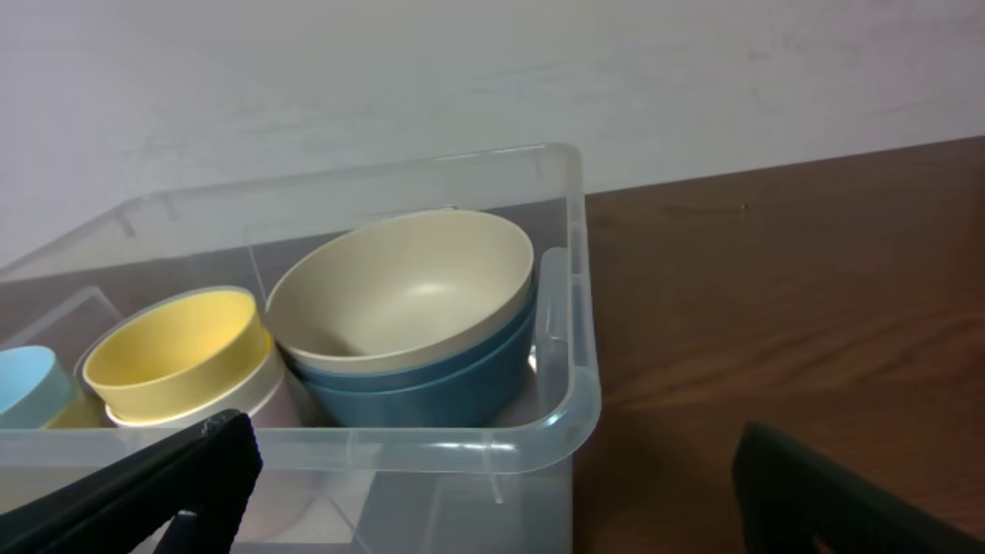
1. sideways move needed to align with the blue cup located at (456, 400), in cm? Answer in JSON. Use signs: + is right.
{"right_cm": -2}
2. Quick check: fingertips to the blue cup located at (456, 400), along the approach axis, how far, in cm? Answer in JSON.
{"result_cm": 14}
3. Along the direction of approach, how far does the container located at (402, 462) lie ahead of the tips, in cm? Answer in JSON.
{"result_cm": 3}
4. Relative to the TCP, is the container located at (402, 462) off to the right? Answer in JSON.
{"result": false}
